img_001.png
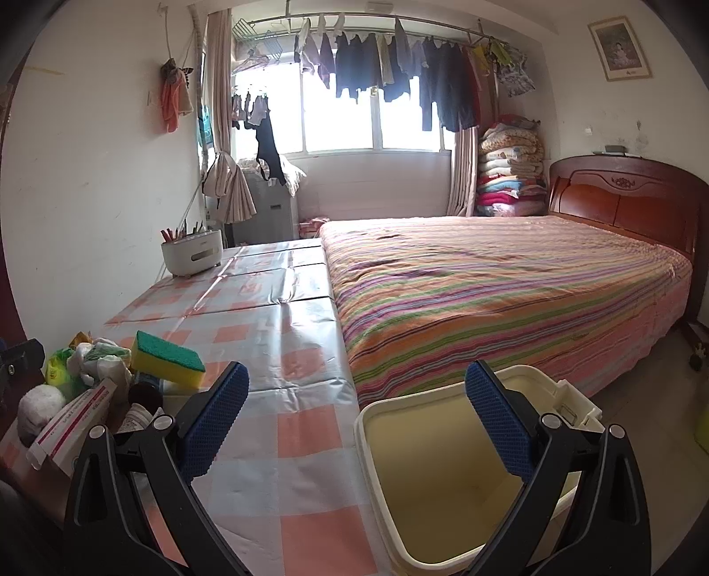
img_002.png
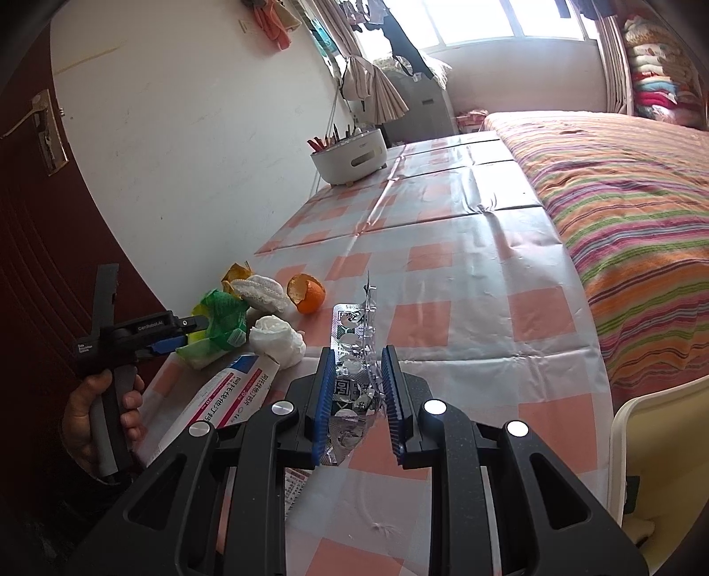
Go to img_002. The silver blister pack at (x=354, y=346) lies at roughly 0.14 meters from the camera.
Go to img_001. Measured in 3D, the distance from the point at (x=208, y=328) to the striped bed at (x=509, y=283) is 0.58 meters.
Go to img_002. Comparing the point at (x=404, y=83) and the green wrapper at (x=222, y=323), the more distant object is the point at (x=404, y=83).
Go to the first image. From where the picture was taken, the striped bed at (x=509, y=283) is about 0.50 meters away.
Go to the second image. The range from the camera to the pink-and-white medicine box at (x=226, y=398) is 0.19 meters.
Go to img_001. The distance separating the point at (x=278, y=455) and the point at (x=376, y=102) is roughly 3.12 meters.
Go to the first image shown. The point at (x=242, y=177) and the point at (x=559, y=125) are 2.79 meters apart.
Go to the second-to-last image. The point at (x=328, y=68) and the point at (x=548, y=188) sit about 2.31 meters from each other.
